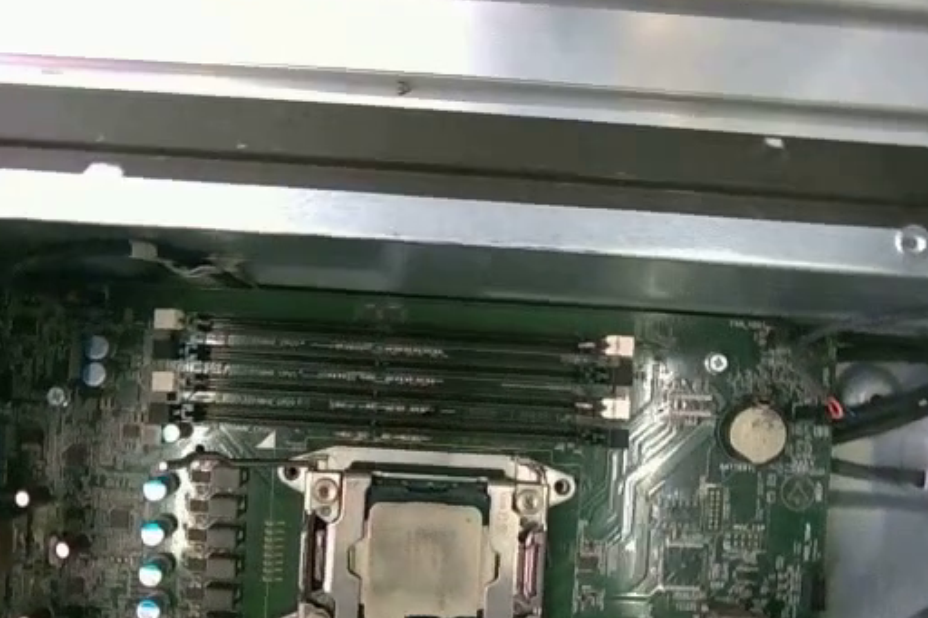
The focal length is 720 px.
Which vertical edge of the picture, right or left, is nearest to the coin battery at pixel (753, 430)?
right

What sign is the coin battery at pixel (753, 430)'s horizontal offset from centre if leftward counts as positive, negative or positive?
negative

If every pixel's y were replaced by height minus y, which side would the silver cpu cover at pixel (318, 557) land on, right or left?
left

